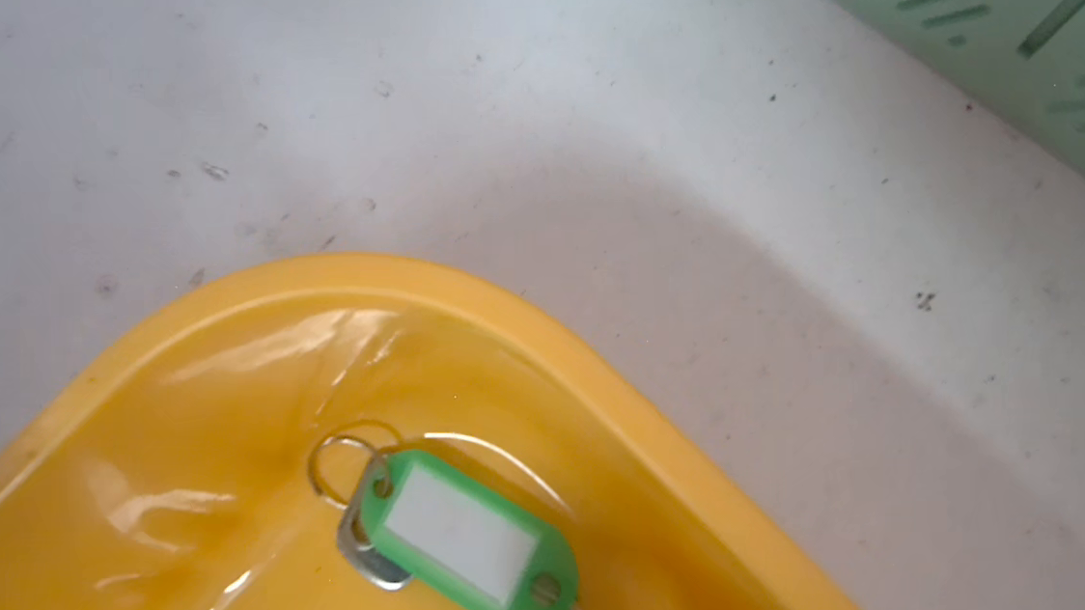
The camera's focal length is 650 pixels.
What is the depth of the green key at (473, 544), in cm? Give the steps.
True size: about 4.9 cm
Edge pixels: (364, 475), (573, 608)
Size in the image = sqrt((573 - 364)^2 + (608 - 475)^2) = 248 px
Distance = focal length * true size / size in the image = 650 * 4.9 / 248 = 12.8 cm
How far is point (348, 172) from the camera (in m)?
0.163
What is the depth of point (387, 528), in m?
0.129
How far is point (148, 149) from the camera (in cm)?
17.3
